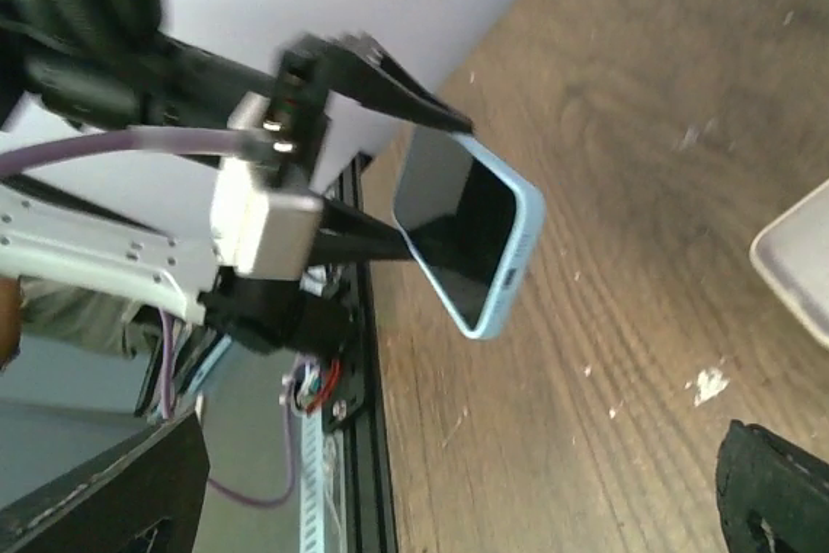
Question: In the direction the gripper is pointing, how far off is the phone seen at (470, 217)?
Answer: Along the gripper's pointing direction, the phone seen at (470, 217) lies ahead of the fingertips by 185 millimeters.

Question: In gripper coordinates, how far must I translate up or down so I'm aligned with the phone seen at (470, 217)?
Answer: The TCP, moving up or down in the gripper frame to center on the phone seen at (470, 217), needs to go 29 millimeters down.

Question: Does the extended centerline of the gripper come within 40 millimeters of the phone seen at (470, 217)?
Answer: Yes

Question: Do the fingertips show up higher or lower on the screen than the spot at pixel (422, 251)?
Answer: The fingertips are lower in the photo.

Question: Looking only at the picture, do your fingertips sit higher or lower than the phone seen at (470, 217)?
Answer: The fingertips are lower in the picture.

